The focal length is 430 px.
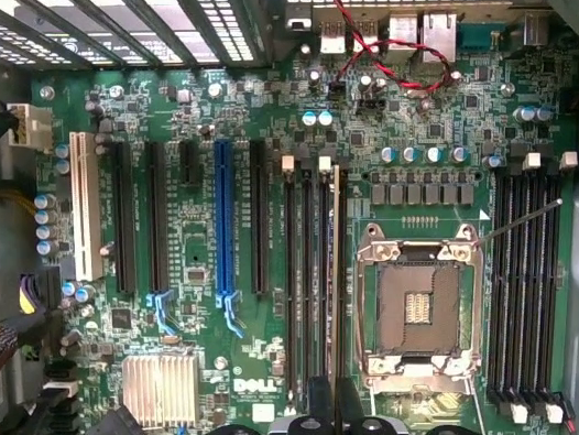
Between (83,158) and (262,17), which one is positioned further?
(83,158)

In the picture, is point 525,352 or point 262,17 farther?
point 525,352

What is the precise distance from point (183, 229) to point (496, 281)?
190 millimetres

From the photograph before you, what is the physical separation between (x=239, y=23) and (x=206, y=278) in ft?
0.48

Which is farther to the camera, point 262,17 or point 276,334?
point 276,334

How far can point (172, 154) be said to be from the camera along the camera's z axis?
0.26m

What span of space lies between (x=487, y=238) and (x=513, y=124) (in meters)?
0.07

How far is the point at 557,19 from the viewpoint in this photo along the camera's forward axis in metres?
0.23

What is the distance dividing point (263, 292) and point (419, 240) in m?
0.10

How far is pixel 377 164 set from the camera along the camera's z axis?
257mm

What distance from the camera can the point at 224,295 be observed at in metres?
0.25

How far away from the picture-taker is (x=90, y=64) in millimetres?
250

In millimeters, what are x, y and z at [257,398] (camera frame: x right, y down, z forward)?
(-20, 114, 269)

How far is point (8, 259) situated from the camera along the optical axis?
0.813ft

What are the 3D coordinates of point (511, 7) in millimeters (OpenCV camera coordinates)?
(112, -107, 218)

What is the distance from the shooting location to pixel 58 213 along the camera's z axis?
10.40 inches

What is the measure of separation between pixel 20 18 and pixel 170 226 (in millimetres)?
126

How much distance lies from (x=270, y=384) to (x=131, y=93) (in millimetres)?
197

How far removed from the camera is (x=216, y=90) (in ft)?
0.84

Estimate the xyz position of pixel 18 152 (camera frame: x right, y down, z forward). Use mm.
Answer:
(-160, -38, 256)

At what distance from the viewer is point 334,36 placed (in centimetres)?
23.7
